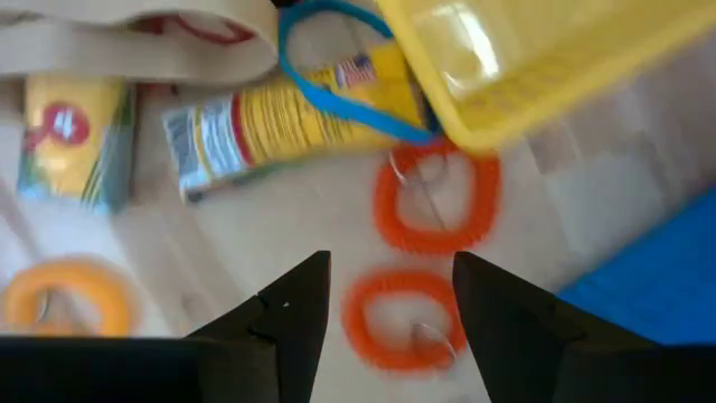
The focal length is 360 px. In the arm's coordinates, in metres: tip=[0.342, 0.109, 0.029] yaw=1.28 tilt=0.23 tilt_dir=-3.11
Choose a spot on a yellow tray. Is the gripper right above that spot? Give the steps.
Yellow tray: at (510, 57)
Where the gripper would land: (391, 233)
Gap right in the image ≈ 0.044 m
Gap up in the image ≈ 0.070 m
Image right, in the arm's axes = (cos(yaw), sin(yaw)) = (cos(1.28), sin(1.28)) = (0.287, 0.958)
Image up, in the arm's axes = (-sin(yaw), cos(yaw)) = (-0.958, 0.287)
Move = gap right × image right + gap up × image up = 0.044 × (0.287, 0.958) + 0.070 × (-0.958, 0.287) = (-0.054, 0.062) m
Target = tip + move = (0.342, 0.109) + (-0.054, 0.062) = (0.288, 0.171) m
Distance to move = √((-0.054)² + 0.062²) = 0.082 m
Lined up (within 0.02 m)? 0.082 ≥ 0.02, so no
